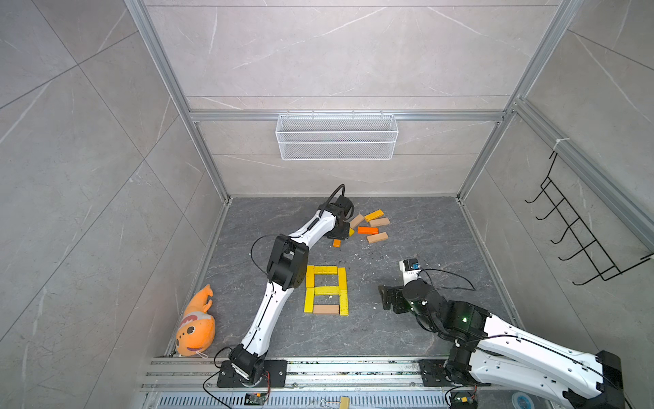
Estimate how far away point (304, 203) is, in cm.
120.6
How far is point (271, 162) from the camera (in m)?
1.109
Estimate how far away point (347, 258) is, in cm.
101.0
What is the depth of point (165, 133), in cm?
83.4
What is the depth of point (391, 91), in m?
0.881
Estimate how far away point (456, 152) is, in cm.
108.1
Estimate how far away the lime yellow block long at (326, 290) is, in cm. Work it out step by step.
Edge pixels: (314, 290), (339, 290)
Real span ≈ 9.4 cm
Span in pixels = 339 - 314 = 25 px
Focal length ≈ 250 px
Distance = focal length * real span / span in pixels = 250 * 9.4 / 25 = 94.0 cm
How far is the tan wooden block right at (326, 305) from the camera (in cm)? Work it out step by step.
Edge pixels: (313, 305), (338, 305)
Real span ≈ 8.8 cm
Span in pixels = 338 - 313 = 25 px
Distance = focal length * real span / span in pixels = 250 * 8.8 / 25 = 88.0 cm
